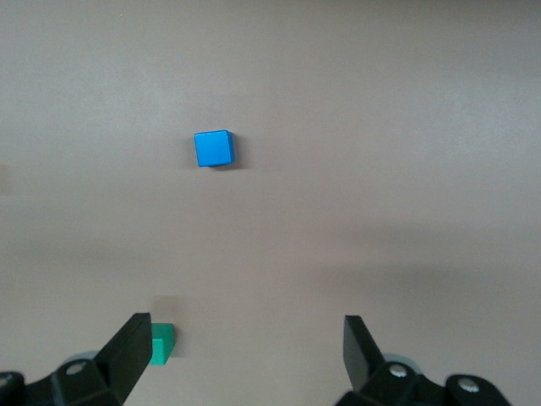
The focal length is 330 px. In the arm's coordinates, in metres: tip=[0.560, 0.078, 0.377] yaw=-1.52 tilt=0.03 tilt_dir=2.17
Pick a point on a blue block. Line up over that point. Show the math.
Blue block: at (215, 148)
Going straight down, the gripper lands at: (269, 210)
Offset right in the picture ≈ -0.077 m
Offset up in the picture ≈ 0.100 m
Picture right, in the arm's axes = (cos(yaw), sin(yaw)) = (cos(-1.52), sin(-1.52)) = (0.051, -0.999)
Picture up, in the arm's axes = (-sin(yaw), cos(yaw)) = (0.999, 0.051)
Move = offset right × picture right + offset up × picture up = -0.077 × (0.051, -0.999) + 0.100 × (0.999, 0.051) = (0.096, 0.082) m
Goal = tip + move = (0.560, 0.078) + (0.096, 0.082) = (0.656, 0.160) m
Length of the move = √(0.096² + 0.082²) = 0.126 m
Lined up to begin with (within 0.02 m)? 0.126 ≥ 0.02, so no
